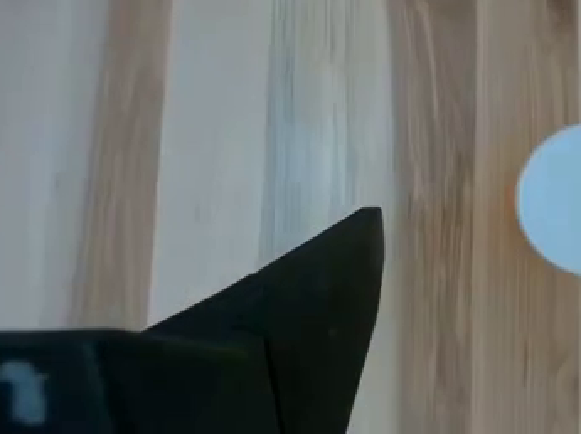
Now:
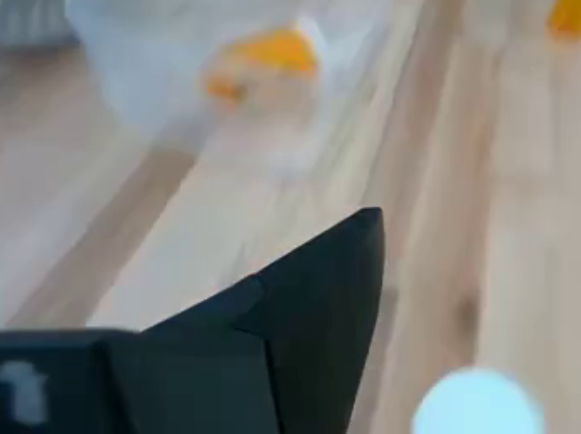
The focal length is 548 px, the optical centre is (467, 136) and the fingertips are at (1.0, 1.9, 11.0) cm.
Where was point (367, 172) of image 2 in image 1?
out of view
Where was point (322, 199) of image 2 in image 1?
out of view
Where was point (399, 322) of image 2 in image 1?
[482, 28]
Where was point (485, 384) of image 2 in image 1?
out of view
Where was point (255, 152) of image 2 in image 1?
out of view
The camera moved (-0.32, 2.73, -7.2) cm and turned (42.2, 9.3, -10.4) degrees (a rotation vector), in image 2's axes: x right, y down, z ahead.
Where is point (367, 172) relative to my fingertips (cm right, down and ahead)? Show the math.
In image 1: out of view, so can't triangulate
Depth by eye ≈ 34.4 cm
Right of the camera = (x - centre x) × depth / focal length = (367 - 467) × 34.4 / 548 = -6.3 cm
Down from the camera = (y - centre y) × depth / focal length = (172 - 136) × 34.4 / 548 = 2.3 cm
From the fingertips = (right, down, depth) - fingertips = (-6.3, 2.3, 34.4) - (1.0, 1.9, 11.0) = (-7.3, 0.4, 23.4) cm
Between the fingers? no
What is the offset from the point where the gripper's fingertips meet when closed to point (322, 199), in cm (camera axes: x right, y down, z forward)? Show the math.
In image 1: out of view, so can't triangulate
Depth by eye ≈ 32.0 cm
Right of the camera = (x - centre x) × depth / focal length = (322 - 467) × 32.0 / 548 = -8.5 cm
Down from the camera = (y - centre y) × depth / focal length = (199 - 136) × 32.0 / 548 = 3.7 cm
From the fingertips = (right, down, depth) - fingertips = (-8.5, 3.7, 32.0) - (1.0, 1.9, 11.0) = (-9.5, 1.8, 21.0) cm
Between the fingers? no
